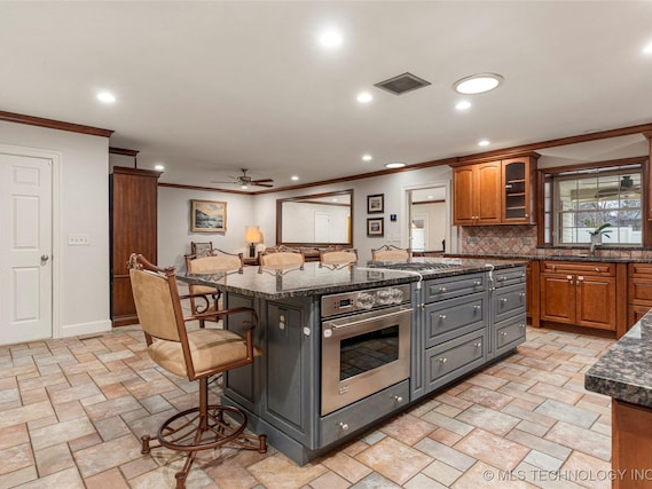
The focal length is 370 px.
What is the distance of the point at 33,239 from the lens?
393 centimetres

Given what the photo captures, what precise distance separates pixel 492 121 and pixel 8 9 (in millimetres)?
4086

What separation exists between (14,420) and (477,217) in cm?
534

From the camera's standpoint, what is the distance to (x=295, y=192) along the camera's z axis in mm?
8959

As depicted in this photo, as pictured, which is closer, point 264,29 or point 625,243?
point 264,29

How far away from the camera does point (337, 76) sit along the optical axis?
2873mm

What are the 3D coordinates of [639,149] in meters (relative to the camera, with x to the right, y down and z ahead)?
(3.66, -1.11, 4.32)

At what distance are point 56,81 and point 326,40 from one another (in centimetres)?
224

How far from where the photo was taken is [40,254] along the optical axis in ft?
13.0

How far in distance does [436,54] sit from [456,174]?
3369mm

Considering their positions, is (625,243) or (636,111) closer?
(636,111)

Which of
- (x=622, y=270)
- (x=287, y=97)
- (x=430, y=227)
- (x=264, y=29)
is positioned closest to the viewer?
(x=264, y=29)

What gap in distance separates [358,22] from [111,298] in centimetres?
428

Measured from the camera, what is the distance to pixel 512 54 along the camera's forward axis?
2.54 metres

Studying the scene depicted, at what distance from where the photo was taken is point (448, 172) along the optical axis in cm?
598

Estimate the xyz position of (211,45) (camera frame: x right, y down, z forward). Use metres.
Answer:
(-0.75, -1.30, 2.42)

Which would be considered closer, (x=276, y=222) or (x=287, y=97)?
(x=287, y=97)

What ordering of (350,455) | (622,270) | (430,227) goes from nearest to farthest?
(350,455)
(622,270)
(430,227)

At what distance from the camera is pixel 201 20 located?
214 centimetres

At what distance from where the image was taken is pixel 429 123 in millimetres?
4084

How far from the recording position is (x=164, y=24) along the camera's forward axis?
2.19m

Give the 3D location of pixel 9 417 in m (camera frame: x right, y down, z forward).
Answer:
(-1.95, 1.06, 2.27)

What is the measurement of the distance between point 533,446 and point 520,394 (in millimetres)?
710
